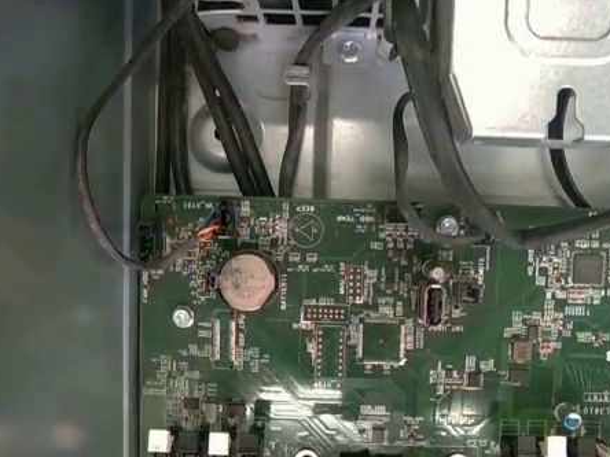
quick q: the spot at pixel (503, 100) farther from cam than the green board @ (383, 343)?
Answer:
No
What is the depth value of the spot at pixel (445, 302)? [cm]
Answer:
19.5
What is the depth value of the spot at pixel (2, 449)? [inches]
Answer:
5.0
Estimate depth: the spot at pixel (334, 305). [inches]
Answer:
7.8
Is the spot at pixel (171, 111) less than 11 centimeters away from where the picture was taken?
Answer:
No
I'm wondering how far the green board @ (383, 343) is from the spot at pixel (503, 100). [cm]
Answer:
10.9
